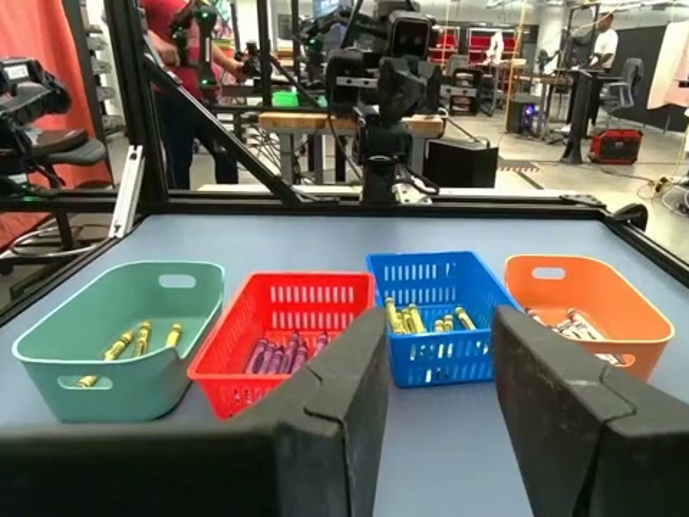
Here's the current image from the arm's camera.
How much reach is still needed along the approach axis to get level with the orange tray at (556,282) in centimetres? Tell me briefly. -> Still 34 cm.
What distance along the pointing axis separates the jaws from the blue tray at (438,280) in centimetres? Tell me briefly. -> Close to 34 cm.
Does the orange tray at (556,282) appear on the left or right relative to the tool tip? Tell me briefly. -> Confirmed: right.
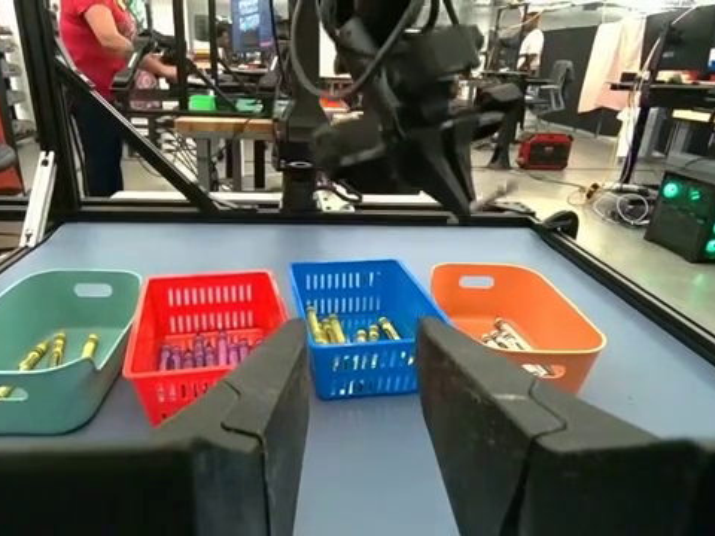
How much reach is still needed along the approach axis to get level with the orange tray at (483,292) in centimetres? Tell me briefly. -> Still 34 cm.
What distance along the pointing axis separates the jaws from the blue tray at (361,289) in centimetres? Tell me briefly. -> Close to 35 cm.
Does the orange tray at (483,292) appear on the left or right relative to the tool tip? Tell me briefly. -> Confirmed: right.
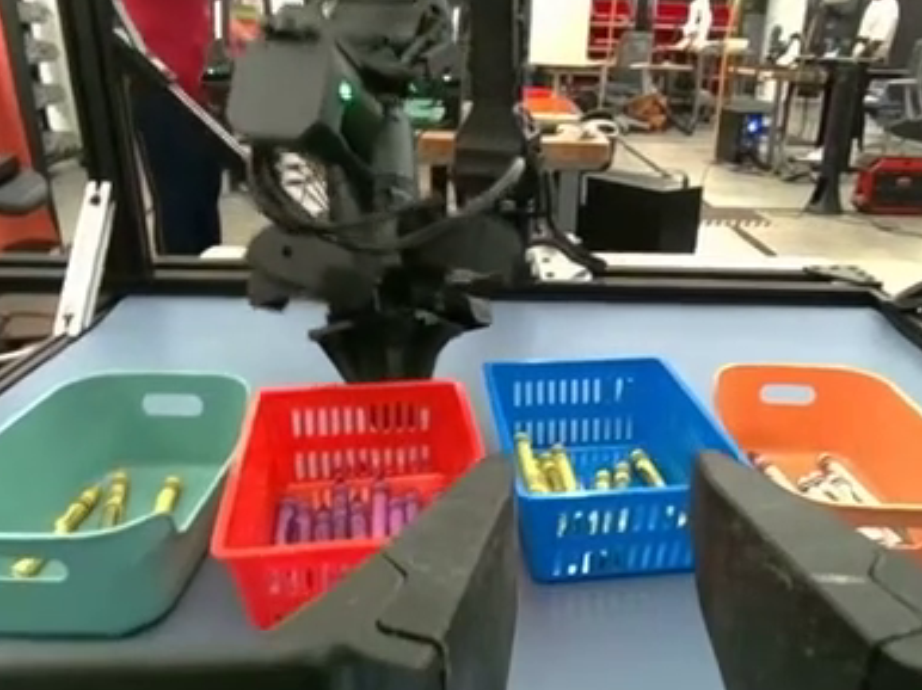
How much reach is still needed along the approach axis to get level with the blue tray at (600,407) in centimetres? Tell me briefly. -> Still 35 cm.
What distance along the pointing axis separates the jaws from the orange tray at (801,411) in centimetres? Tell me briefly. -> Close to 34 cm.
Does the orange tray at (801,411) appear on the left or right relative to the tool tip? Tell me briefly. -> Confirmed: right.
